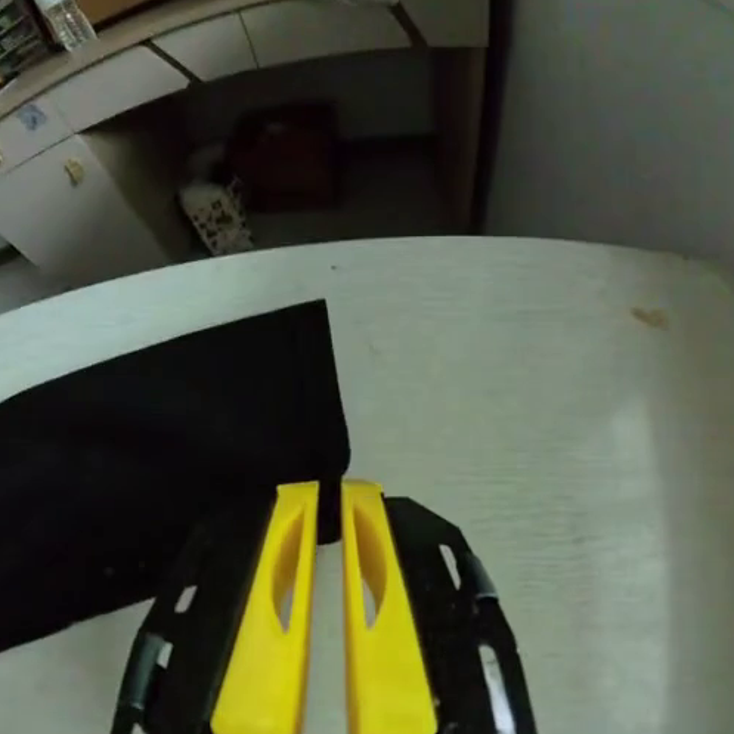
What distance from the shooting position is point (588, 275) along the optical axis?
252mm

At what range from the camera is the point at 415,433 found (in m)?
0.21

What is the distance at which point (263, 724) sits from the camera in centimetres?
4.5

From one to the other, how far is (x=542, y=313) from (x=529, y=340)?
0.02 m

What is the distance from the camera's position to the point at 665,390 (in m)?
0.21

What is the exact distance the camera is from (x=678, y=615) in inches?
5.97

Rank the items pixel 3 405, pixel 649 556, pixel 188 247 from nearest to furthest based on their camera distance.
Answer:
pixel 649 556, pixel 3 405, pixel 188 247

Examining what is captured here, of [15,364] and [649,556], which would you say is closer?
[649,556]

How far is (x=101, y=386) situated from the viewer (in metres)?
0.24

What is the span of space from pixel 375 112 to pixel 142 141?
0.77m

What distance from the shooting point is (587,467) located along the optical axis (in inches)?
7.63

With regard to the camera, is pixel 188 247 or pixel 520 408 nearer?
pixel 520 408

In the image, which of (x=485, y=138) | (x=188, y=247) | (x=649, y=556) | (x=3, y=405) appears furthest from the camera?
(x=188, y=247)

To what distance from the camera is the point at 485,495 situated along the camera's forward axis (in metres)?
0.19

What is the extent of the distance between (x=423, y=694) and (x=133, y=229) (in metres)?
1.32

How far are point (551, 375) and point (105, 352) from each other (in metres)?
0.29

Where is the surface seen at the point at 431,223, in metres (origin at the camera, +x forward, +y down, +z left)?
(1.343, -0.469, -0.209)

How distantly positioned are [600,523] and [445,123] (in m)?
1.32

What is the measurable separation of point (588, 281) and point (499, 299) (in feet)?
0.21

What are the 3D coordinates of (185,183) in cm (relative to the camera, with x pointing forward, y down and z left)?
(129.8, -64.7, 58.4)

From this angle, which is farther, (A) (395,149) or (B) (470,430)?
(A) (395,149)

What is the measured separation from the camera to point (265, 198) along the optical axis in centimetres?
137.8

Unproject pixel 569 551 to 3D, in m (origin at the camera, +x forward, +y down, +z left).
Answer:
(0.174, 0.083, -0.100)
